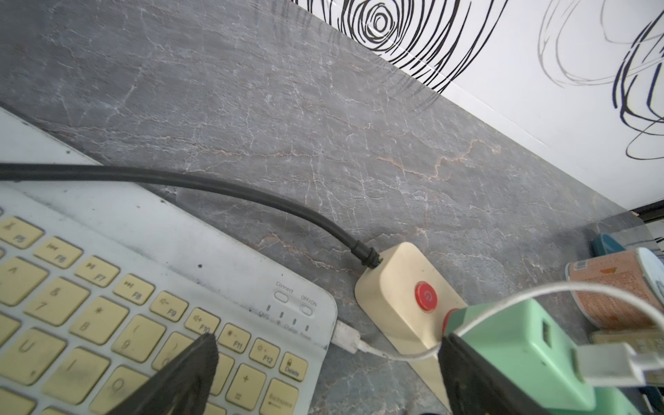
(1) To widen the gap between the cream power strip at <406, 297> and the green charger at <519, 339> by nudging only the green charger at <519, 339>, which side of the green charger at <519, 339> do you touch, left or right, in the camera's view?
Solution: left
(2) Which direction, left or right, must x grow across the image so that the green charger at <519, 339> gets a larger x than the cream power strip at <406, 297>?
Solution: right
